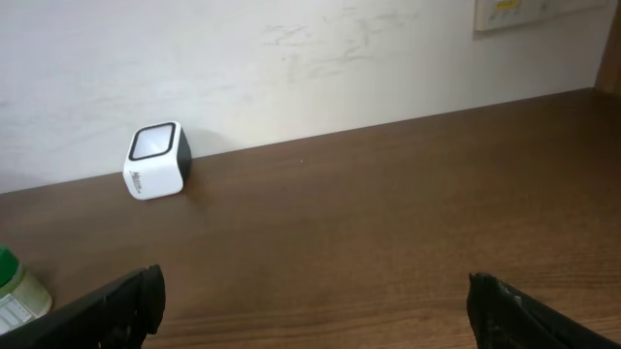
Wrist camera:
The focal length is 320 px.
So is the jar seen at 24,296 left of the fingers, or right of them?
left
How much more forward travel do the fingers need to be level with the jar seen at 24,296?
6.2 inches
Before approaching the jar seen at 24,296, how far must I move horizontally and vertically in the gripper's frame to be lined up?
left: 11.1 inches; down: 6.7 inches
